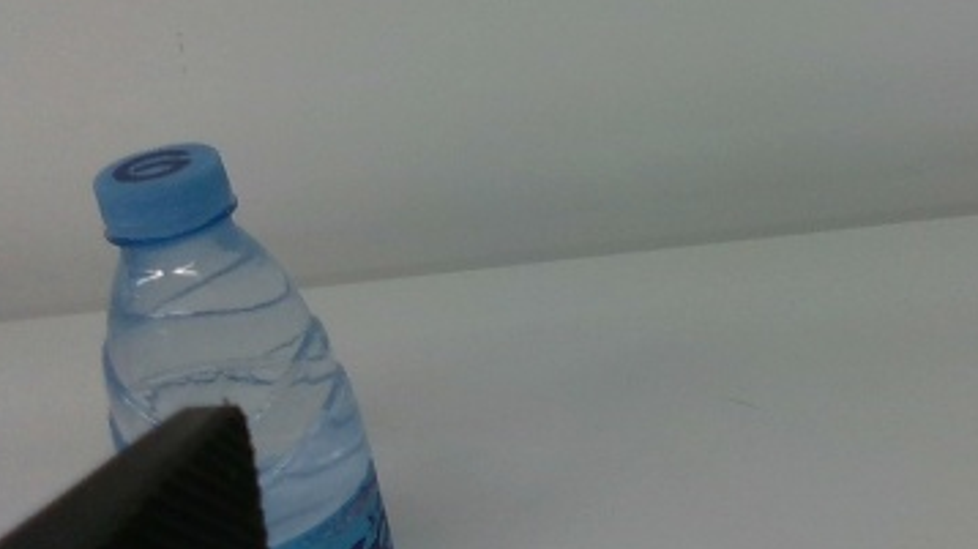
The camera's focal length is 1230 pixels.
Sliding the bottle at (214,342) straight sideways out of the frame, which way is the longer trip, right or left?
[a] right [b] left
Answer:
a
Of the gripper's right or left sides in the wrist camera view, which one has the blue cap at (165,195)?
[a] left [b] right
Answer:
a
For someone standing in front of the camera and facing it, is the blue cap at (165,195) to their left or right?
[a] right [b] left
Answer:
a
